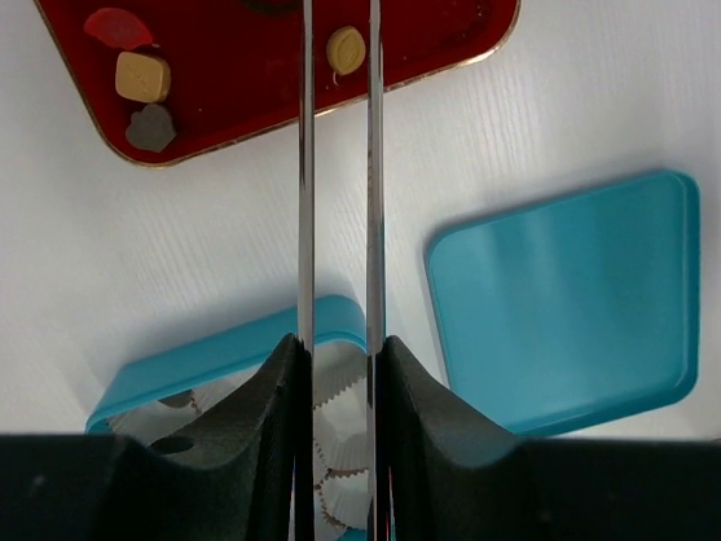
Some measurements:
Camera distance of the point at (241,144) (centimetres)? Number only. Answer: 30.2
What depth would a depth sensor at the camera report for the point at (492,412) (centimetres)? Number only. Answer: 38.8
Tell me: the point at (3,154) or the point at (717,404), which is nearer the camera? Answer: point at (3,154)
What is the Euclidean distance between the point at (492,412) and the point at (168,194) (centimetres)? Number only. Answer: 27.9
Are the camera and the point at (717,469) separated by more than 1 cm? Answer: Yes
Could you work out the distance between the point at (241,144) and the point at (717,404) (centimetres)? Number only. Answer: 41.9
